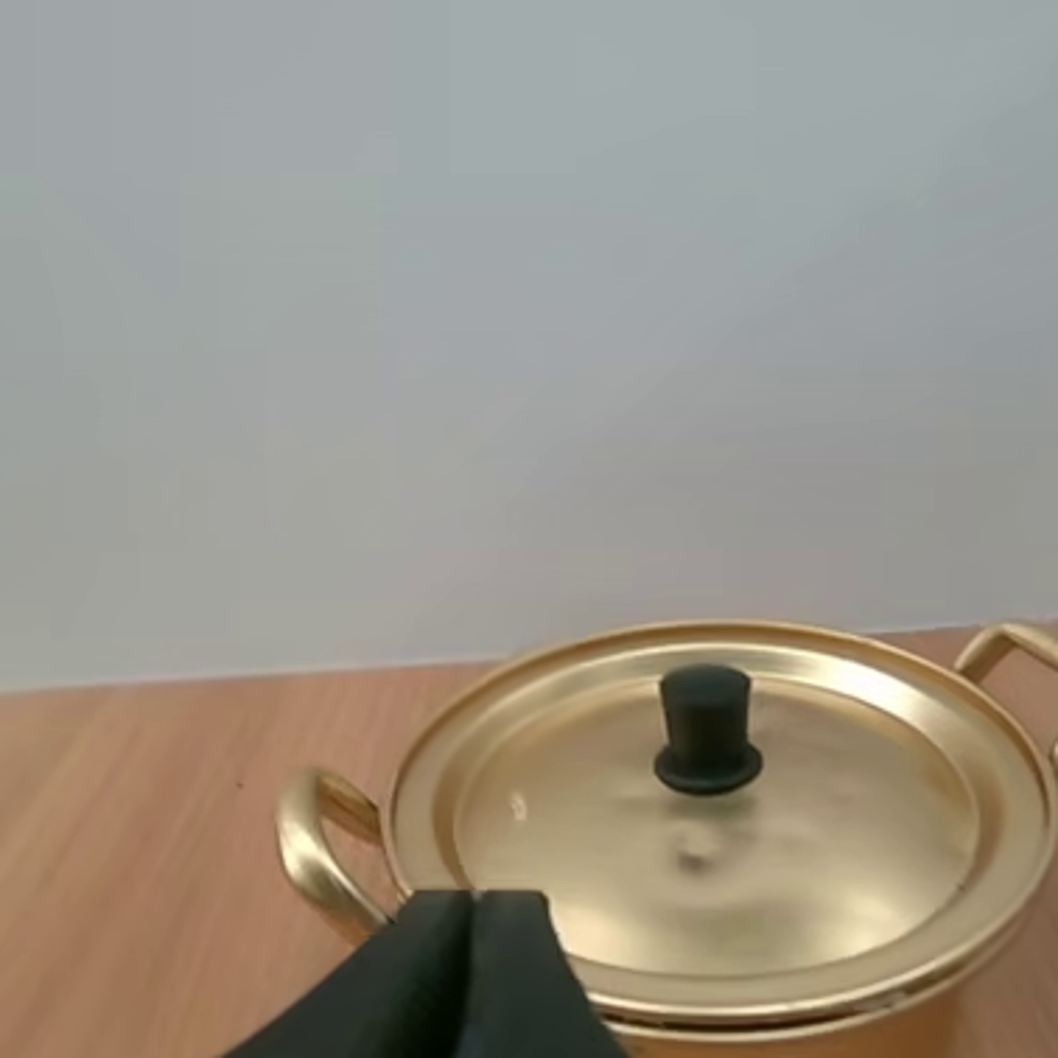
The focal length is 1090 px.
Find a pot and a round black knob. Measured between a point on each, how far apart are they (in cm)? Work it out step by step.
Pot: at (785, 832), depth ≈ 25.6 cm
Round black knob: at (709, 757), depth ≈ 27.0 cm
Difference in the image plane ≈ 2.3 cm
Depth difference = 27.0 - 25.6 = 1.4 cm
Total distance = sqrt(difference in the image plane^2 + depth difference^2) = sqrt(2.3^2 + 1.4^2) = 2.7 cm
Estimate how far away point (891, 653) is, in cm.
32.0
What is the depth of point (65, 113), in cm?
39.4
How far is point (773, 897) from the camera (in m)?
0.240
